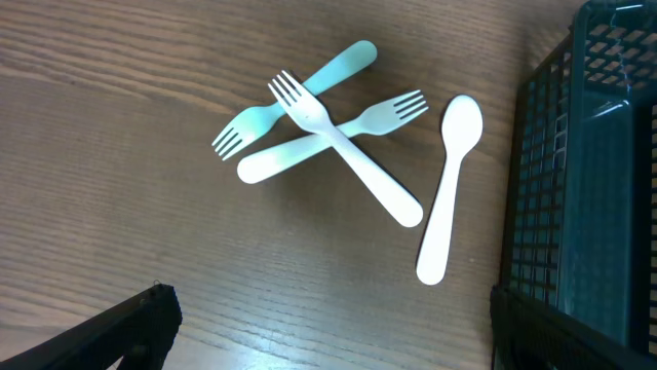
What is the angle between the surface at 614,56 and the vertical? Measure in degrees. 5
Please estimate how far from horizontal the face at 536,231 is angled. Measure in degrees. 83
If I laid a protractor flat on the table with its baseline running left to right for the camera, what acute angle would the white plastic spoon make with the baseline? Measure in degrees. 77
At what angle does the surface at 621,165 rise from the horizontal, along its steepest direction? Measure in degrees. 1
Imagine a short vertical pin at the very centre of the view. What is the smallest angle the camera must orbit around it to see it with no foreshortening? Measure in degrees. 81
